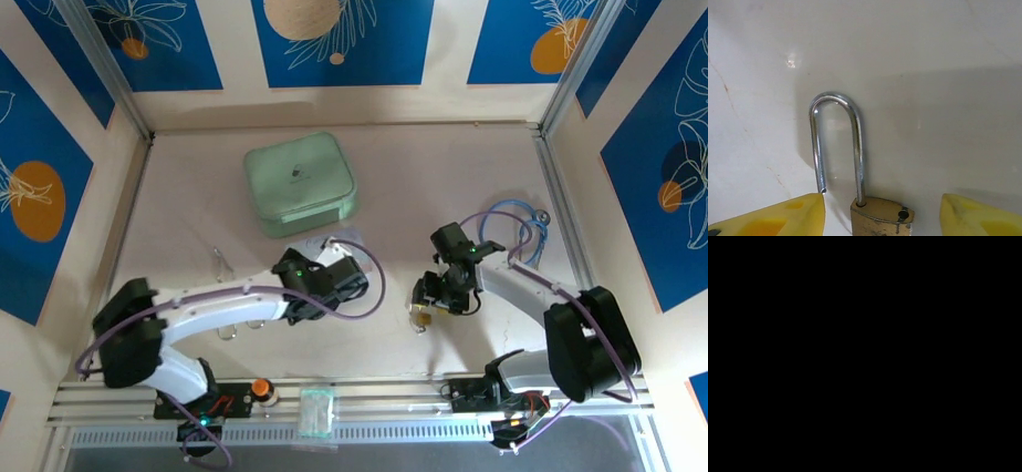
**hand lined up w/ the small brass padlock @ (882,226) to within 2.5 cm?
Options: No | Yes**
Yes

